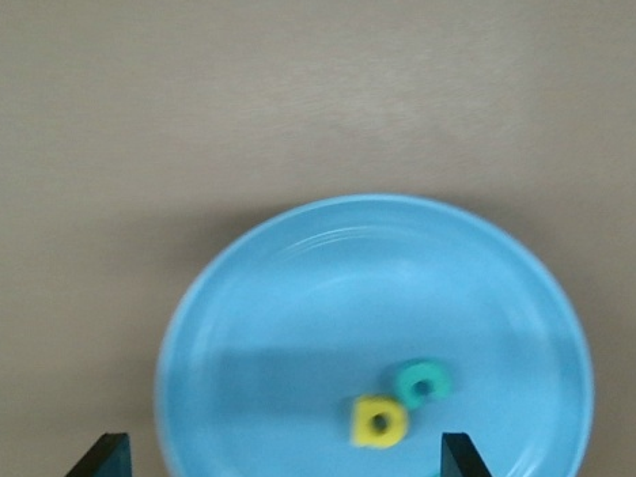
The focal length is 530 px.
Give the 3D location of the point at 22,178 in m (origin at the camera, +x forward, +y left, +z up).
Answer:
(0.254, 0.143, 0.029)

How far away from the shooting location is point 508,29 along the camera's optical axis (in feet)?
0.774

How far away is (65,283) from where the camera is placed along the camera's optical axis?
26.1 cm

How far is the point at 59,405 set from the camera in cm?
27.0

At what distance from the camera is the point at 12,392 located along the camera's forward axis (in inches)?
10.62

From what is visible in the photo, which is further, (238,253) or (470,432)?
(470,432)

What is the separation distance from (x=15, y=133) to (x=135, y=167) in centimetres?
6.0

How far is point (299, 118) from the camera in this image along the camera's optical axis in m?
0.245

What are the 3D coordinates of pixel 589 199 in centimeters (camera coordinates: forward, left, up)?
(24.6, -12.7, 1.9)

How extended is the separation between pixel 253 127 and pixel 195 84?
1.30 inches

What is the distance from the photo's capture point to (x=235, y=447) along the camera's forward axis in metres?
0.260

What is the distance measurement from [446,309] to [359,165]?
3.15 inches

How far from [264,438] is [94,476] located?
0.145 m

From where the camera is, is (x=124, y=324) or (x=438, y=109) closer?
(x=438, y=109)

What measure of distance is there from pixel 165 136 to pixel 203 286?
0.240 feet

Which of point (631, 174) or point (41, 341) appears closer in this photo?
point (631, 174)

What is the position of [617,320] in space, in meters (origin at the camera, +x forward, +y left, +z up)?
(0.253, -0.146, -0.040)

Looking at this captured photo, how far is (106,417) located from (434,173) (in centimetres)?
20.6

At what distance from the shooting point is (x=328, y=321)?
0.832 feet

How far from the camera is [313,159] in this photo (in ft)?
0.812

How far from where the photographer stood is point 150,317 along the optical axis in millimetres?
261
